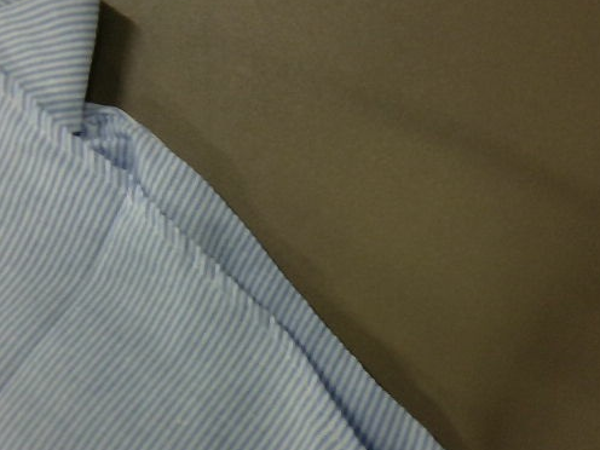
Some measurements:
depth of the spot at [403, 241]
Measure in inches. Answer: 6.4 inches.
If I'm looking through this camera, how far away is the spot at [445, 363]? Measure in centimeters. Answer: 16.0 centimeters.
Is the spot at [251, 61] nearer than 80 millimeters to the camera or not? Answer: No.
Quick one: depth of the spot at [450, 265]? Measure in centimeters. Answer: 16.1 centimeters.
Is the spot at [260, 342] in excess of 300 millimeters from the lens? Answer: No.
